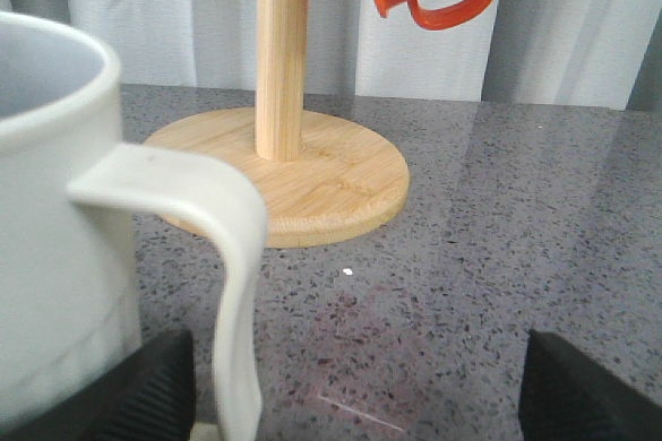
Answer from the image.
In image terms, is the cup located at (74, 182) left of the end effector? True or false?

true

